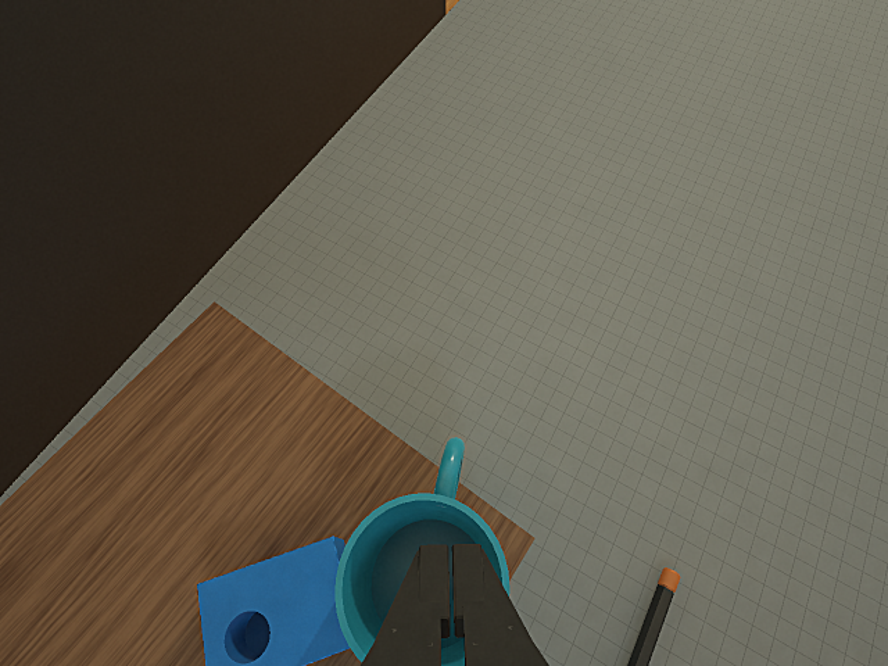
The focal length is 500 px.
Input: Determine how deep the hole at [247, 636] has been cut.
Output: about 3 centimeters
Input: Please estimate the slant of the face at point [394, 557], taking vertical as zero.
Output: about 90 deg
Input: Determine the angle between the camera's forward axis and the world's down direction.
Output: about 26 deg
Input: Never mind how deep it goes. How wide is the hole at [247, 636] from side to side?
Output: about 2 centimeters
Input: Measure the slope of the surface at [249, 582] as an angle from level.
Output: about 0 deg
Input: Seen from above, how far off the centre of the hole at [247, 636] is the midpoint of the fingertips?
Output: about 11 centimeters
